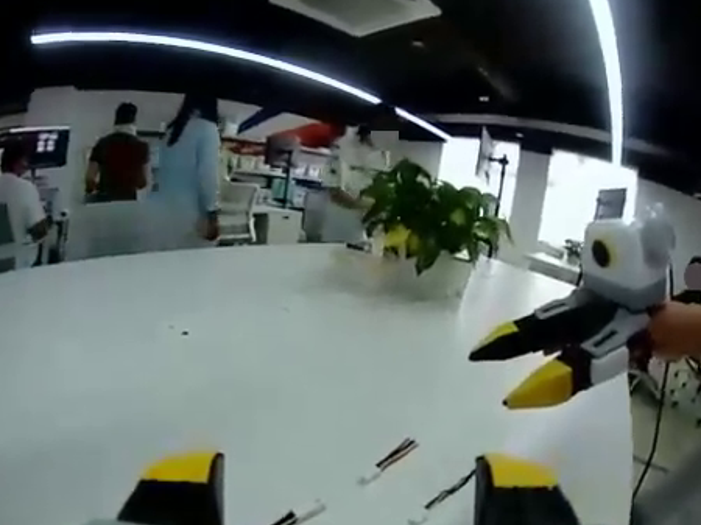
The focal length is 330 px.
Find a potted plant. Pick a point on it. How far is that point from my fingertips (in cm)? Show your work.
Where the fingertips would meet: pixel (348, 431), depth ≈ 12.4 cm
Potted plant: pixel (430, 217), depth ≈ 71.7 cm
Ahead = object depth - fingertip depth = 71.7 - 12.4 = 59.3 cm
Right of the fingertips ≈ 17.4 cm
Down from the fingertips ≈ -25.0 cm
Total distance = √(ahead² + right² + down²) = √(59.3² + 17.4² + (-25.0)²) = 66.7 cm
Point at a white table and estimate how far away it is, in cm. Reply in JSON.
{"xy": [94, 369], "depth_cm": 30.9}
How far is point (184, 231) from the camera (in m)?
1.103
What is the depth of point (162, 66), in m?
3.606
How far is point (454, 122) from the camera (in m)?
5.145
